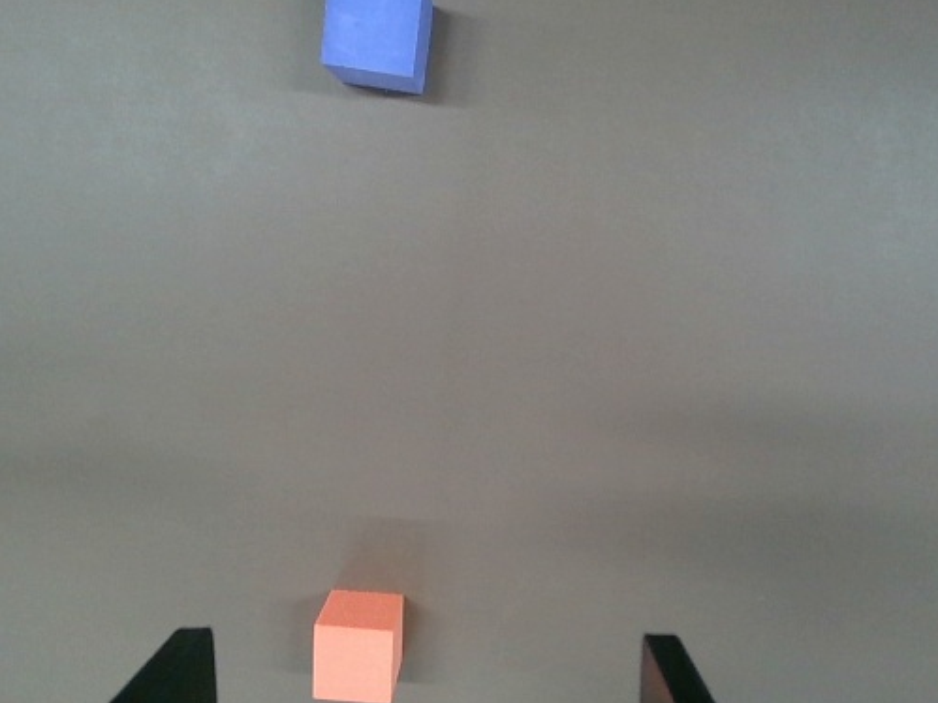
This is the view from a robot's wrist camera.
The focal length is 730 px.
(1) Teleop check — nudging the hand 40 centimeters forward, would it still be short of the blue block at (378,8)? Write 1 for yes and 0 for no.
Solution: 0
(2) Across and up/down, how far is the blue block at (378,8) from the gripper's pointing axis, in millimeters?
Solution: 51 millimeters to the left / 258 millimeters up
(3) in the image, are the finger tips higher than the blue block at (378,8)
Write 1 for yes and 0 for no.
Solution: 0
